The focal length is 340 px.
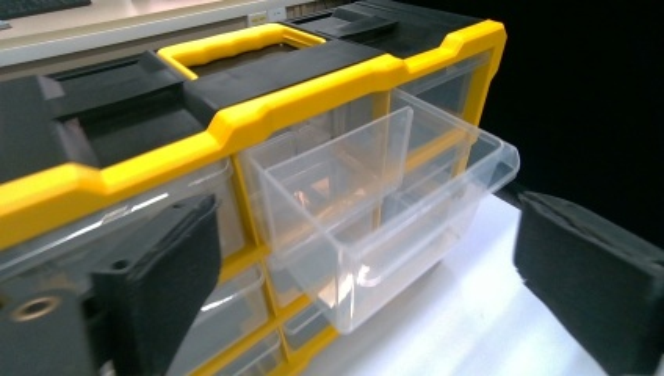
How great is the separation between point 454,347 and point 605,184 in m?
1.023

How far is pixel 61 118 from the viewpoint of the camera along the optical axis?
177 millimetres

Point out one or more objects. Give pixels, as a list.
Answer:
- drawer (368, 227)

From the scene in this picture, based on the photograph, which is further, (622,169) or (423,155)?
(622,169)

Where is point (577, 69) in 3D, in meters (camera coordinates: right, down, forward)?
(0.711, -0.345, 0.979)

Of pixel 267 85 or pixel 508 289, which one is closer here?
pixel 267 85

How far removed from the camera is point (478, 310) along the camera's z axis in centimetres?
42.2

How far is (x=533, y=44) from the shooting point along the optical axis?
1.033m

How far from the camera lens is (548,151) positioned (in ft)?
3.828

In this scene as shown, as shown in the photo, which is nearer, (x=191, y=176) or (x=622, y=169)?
(x=191, y=176)

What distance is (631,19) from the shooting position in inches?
32.66

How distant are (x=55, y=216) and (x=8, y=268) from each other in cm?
3.2

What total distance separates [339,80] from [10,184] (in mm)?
162

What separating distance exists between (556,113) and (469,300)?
934 mm

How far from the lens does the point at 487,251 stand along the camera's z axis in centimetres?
49.1

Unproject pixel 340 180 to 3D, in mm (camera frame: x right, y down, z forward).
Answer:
(5, -5, 218)

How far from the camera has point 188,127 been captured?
0.592 ft

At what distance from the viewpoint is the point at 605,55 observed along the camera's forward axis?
90.9cm
